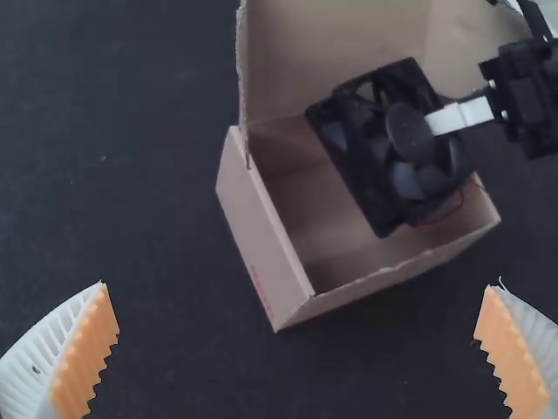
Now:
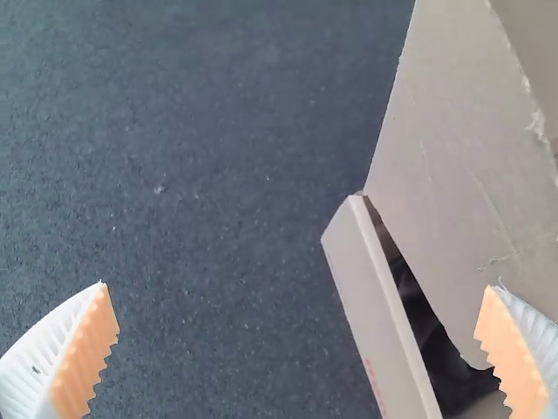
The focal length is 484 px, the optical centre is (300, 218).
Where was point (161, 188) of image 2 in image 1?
[106, 158]
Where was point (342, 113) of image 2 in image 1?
[233, 113]
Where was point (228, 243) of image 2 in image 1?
[152, 194]
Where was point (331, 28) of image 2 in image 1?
[228, 58]
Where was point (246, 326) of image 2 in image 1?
[163, 250]
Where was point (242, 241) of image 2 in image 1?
[162, 193]
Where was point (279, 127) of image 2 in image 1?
[188, 121]
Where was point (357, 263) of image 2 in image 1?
[238, 180]
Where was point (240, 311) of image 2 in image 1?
[159, 239]
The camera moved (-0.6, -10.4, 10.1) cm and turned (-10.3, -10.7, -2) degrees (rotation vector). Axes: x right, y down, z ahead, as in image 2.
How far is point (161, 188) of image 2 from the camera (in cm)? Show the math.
Same point in image 1: (106, 158)
Lens distortion: too large to triangulate
Depth by eye ≈ 28.0 cm
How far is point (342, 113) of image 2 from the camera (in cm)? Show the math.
Same point in image 1: (233, 113)
Lens distortion: small
Corrected for the turn = (233, 113) rotated by (10.3, 10.7, 2) degrees = (328, 17)
Disparity in y = 17 - 113 = -96 px
Pixels from centre = 17 - 218 = -201 px
Depth = (focal length · move down - pixels from centre · move ahead) / disparity = (484 · (-10.4) - (-201) · 10.1) / (-96) = (-5033.6 - (-2030.1)) / (-96) = -3003.5 / (-96) = 31.3 cm
